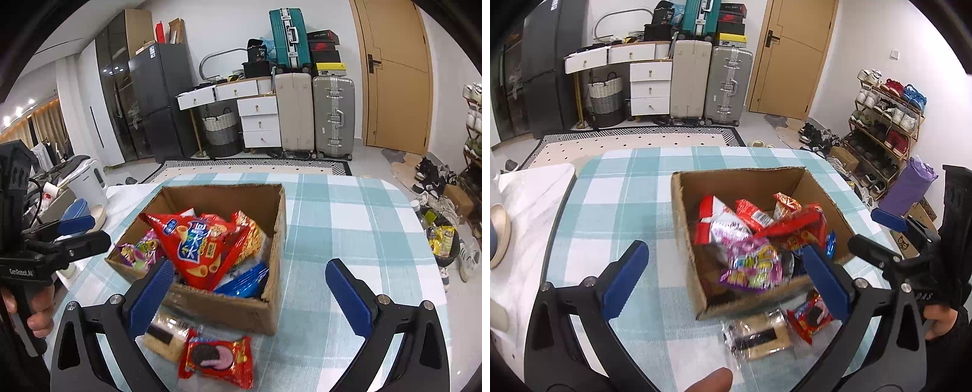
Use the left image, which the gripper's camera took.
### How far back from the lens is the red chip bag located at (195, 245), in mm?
170 mm

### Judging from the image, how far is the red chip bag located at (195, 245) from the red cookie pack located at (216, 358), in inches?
5 in

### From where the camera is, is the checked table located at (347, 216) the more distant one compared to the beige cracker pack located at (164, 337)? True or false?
true

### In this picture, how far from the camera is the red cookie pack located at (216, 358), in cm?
16 cm

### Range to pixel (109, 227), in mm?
605 mm

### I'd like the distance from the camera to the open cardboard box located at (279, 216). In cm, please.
20 cm

